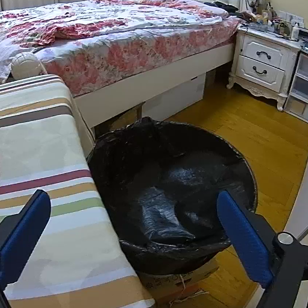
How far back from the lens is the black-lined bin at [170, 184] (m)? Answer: Approximately 0.445m.
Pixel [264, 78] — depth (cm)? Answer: 157.4cm, roughly.
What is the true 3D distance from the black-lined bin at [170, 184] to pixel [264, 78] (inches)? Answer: My estimate is 61.2in.
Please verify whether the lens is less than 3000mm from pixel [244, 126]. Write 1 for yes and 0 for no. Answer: 1
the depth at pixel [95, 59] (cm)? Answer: Estimated at 77.1cm.
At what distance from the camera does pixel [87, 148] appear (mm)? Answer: About 485mm from the camera.
